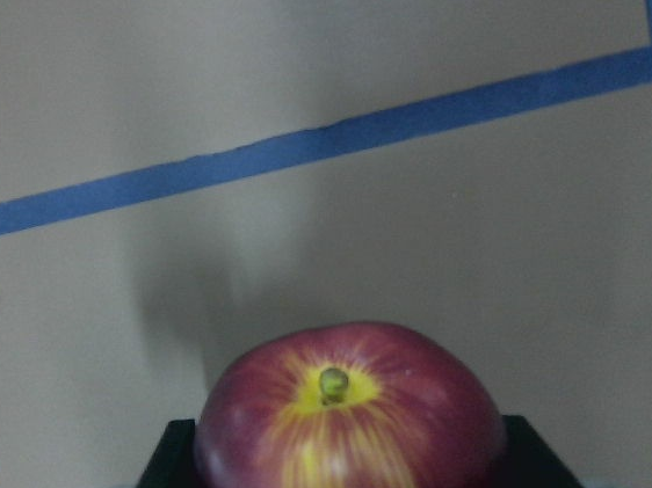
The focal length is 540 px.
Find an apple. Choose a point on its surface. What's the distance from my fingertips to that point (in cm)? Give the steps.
Where the fingertips would meet: pixel (343, 434), depth ≈ 16.0 cm
Apple: pixel (359, 420), depth ≈ 12.9 cm
Forward = object depth − fingertip depth = 12.9 − 16.0 = -3.1 cm
Right of the fingertips ≈ 0.1 cm
Down from the fingertips ≈ -1.5 cm
Distance = √(forward² + right² + down²) = √((-3.1)² + 0.1² + (-1.5)²) = 3.4 cm
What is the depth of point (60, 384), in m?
0.18
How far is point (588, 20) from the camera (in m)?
0.15
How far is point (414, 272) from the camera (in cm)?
16.2
